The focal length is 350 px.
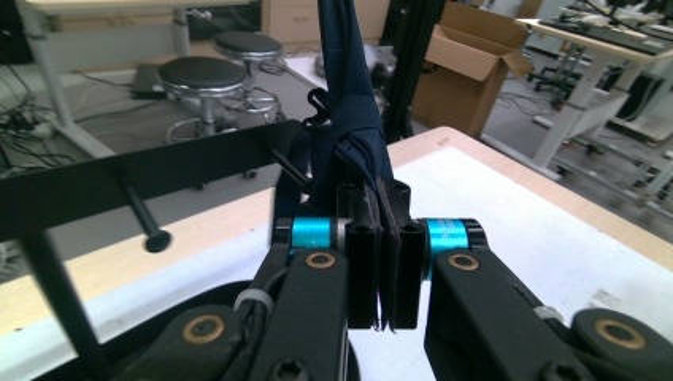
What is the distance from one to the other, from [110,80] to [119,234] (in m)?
1.28

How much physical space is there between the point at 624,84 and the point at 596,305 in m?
2.44

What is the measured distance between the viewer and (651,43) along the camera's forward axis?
1.52 metres

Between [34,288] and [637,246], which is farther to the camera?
[637,246]

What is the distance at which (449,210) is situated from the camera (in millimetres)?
461

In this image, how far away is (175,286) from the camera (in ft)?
1.01

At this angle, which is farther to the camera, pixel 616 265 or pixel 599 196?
pixel 599 196

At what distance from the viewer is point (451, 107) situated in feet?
6.60

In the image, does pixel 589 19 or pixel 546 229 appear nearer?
pixel 546 229

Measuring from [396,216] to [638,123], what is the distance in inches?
139.65

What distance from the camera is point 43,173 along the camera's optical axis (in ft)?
0.39

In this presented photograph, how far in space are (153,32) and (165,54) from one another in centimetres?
11.5

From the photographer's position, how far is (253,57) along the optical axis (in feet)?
4.88

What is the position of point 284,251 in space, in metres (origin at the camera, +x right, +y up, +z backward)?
(-0.013, -0.015, -0.084)

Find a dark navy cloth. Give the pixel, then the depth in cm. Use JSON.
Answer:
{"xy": [354, 119], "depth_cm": 11.4}

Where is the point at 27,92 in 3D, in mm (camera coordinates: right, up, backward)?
(-1507, 476, -1668)

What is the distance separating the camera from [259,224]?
0.41 m

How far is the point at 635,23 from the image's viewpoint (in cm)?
167.9
